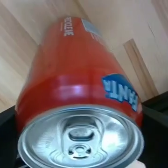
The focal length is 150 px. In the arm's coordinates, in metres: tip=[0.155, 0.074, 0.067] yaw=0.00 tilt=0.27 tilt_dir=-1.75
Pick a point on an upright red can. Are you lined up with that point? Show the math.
Upright red can: pixel (76, 97)
Where the gripper would land: (78, 109)
Offset right in the picture ≈ -0.004 m
Offset up in the picture ≈ 0.037 m
Picture right, in the arm's axes = (cos(yaw), sin(yaw)) = (cos(0.00), sin(0.00)) = (1.000, 0.000)
Picture up, in the arm's axes = (-sin(yaw), cos(yaw)) = (0.000, 1.000)
Move = offset right × picture right + offset up × picture up = -0.004 × (1.000, 0.000) + 0.037 × (0.000, 1.000) = (-0.004, 0.037) m
Target = tip + move = (0.155, 0.074) + (-0.004, 0.037) = (0.151, 0.111) m
Length of the move = √((-0.004)² + 0.037²) = 0.037 m
Lined up (within 0.02 m)? 0.037 ≥ 0.02, so no
